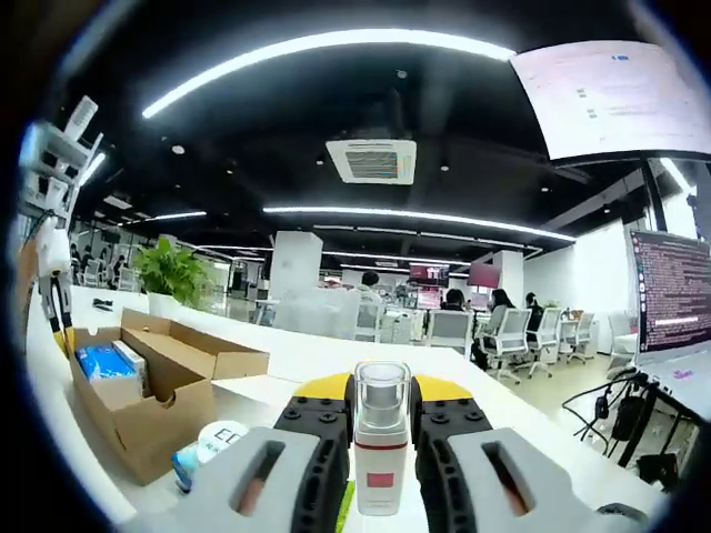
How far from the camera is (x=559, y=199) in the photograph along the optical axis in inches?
104.64

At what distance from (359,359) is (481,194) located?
3.15m

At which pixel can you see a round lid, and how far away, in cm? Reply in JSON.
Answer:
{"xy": [217, 438], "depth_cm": 13.3}

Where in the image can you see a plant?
[169, 270]

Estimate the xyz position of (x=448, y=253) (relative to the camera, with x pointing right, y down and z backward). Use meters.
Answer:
(1.440, -0.325, -4.397)

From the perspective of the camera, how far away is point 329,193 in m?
3.52

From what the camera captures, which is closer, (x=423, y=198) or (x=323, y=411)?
(x=323, y=411)

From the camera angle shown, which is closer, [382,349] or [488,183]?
[382,349]

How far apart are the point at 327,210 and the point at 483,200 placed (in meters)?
2.58

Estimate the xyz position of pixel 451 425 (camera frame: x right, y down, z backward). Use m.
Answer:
(0.026, 0.052, -0.063)

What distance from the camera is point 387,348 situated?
3.222 ft

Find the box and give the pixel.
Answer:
[144,389]

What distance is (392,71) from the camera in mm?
1424

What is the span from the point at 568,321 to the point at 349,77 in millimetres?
4478

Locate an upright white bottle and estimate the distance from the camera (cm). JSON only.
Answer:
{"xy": [381, 450], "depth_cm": 8.8}

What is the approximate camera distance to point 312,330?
120.5 cm

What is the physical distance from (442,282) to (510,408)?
3200 mm

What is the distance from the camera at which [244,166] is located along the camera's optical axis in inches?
108.12

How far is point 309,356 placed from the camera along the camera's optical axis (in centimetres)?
70.9

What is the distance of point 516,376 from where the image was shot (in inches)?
96.09

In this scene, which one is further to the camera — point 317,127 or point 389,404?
point 317,127
